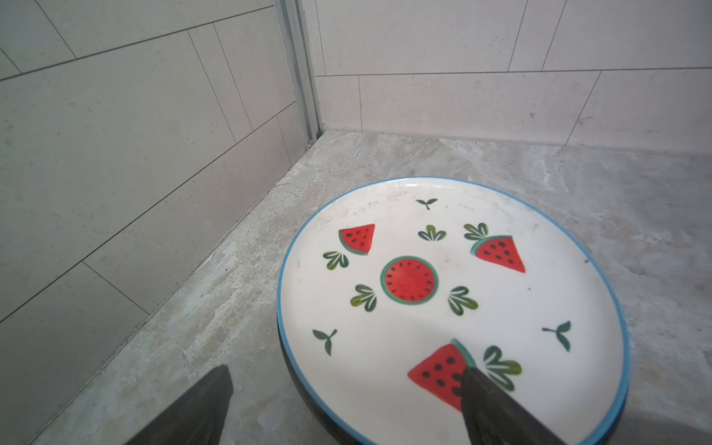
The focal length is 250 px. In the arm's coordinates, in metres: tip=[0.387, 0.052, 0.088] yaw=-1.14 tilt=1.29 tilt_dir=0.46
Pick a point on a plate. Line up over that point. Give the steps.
Plate: pixel (431, 277)
Going straight down, the gripper lands at: (352, 414)
Error right in the picture ≈ 0.060 m
Error up in the picture ≈ 0.077 m
Picture right, in the arm's axes = (cos(yaw), sin(yaw)) = (cos(-1.14), sin(-1.14)) = (0.418, -0.909)
Picture up, in the arm's axes = (-sin(yaw), cos(yaw)) = (0.909, 0.418)
Move = error right × picture right + error up × picture up = 0.060 × (0.418, -0.909) + 0.077 × (0.909, 0.418) = (0.095, -0.022) m
New position = tip + move = (0.387, 0.052) + (0.095, -0.022) = (0.482, 0.030) m
Length of the move = √(0.095² + (-0.022)²) = 0.098 m
Lined up before moving (within 0.02 m)? 0.098 ≥ 0.02, so no
